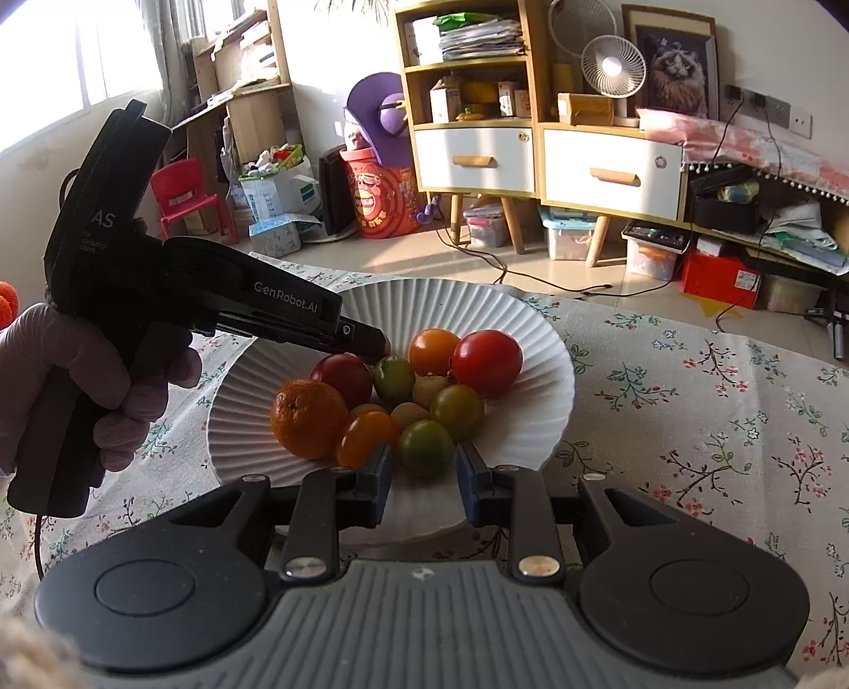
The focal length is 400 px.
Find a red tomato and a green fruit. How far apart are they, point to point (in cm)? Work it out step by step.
Red tomato: pixel (487, 357), depth ≈ 19.7 cm
Green fruit: pixel (425, 445), depth ≈ 17.1 cm
Offset in the image plane ≈ 5.0 cm
Depth offset = 19.7 − 17.1 = 2.6 cm
Total distance = √(offset in the image plane² + depth offset²) = √(5.0² + 2.6²) = 5.6 cm
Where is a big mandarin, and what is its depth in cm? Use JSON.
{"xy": [308, 410], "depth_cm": 18.1}
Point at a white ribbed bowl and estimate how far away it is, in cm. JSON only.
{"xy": [523, 426], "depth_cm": 18.3}
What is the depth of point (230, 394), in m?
0.220
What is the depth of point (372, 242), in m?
1.335
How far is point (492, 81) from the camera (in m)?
0.929
